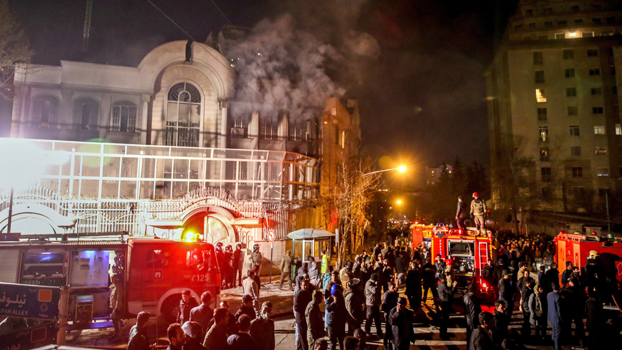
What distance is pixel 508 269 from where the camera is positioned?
34.7 ft

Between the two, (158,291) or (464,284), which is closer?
(158,291)

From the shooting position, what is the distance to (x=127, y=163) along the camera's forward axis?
2127 centimetres

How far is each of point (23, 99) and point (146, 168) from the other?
8345 mm

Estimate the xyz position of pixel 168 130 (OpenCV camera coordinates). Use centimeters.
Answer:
(-905, -284, 2336)

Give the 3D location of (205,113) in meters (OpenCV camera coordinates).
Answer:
(-6.85, -3.94, 23.75)

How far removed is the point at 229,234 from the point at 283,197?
4326 mm

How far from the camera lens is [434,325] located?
10133 millimetres

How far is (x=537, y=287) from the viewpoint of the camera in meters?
8.84

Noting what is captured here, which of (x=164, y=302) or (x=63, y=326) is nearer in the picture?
(x=63, y=326)

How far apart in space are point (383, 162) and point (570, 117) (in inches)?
974

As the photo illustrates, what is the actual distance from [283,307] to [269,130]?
1533cm

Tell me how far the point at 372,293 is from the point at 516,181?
131ft

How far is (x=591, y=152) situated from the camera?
46875mm

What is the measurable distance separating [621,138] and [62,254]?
193 feet

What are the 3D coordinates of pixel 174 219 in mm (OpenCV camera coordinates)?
(-6352, 2070, 17047)

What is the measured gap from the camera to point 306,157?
80.2 ft

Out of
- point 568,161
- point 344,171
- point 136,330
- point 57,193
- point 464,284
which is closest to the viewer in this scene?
point 136,330

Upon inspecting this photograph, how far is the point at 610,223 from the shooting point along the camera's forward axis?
33.9 meters

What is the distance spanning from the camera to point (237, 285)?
15.4 meters

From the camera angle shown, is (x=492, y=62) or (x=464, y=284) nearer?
(x=464, y=284)

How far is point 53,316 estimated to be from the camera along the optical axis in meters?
7.01

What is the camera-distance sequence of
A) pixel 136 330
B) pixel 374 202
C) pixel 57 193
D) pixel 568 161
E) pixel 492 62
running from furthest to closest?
pixel 492 62
pixel 568 161
pixel 374 202
pixel 57 193
pixel 136 330
